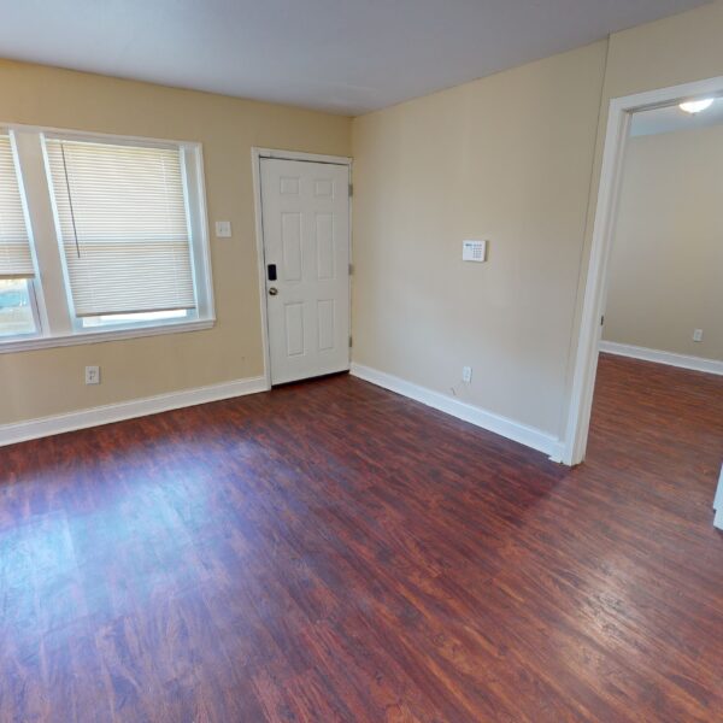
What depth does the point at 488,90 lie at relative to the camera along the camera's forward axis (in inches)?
116

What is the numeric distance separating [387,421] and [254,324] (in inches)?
58.8

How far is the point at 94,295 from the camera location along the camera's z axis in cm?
320

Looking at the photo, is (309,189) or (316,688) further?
(309,189)

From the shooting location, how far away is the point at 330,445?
309cm

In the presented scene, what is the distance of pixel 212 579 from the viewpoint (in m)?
1.90

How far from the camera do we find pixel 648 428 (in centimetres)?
335

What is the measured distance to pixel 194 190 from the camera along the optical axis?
348 cm

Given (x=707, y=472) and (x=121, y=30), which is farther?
(x=707, y=472)

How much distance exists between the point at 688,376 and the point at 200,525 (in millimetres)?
4812

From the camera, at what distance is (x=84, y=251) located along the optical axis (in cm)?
311

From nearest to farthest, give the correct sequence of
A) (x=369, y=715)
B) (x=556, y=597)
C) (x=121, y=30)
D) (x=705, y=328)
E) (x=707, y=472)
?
(x=369, y=715) < (x=556, y=597) < (x=121, y=30) < (x=707, y=472) < (x=705, y=328)

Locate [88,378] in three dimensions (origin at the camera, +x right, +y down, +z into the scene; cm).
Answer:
(-203, 13, 329)

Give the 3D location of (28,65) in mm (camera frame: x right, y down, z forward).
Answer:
(-2046, -1817, 2713)

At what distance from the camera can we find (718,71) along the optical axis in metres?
1.97

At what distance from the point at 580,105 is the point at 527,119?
13.6 inches

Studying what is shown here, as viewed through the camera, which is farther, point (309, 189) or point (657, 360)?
point (657, 360)

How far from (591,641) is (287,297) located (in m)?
3.34

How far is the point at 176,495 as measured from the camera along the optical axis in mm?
2494

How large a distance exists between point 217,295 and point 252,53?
1.79 metres

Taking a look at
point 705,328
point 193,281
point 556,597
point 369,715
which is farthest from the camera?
point 705,328

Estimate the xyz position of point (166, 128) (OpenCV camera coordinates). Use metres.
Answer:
(-1.42, -1.70, 3.23)

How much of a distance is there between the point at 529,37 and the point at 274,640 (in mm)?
3068
